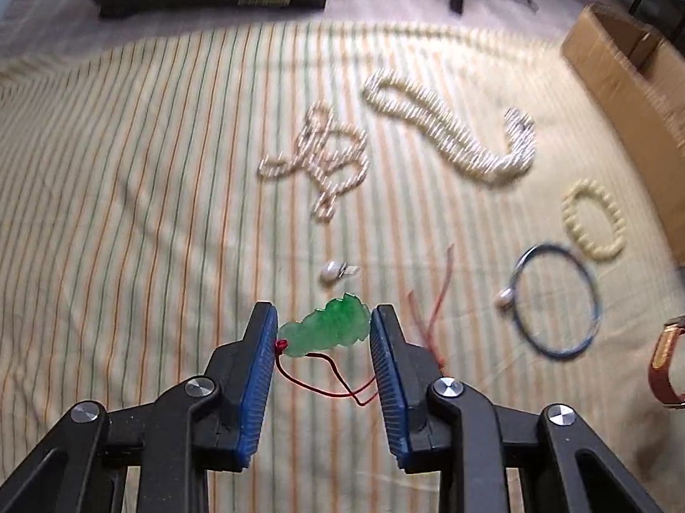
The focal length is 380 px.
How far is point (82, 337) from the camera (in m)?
0.164
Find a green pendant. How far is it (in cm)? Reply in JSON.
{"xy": [342, 320], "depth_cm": 12.2}
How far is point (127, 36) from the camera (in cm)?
28.2
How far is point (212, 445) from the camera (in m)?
0.061
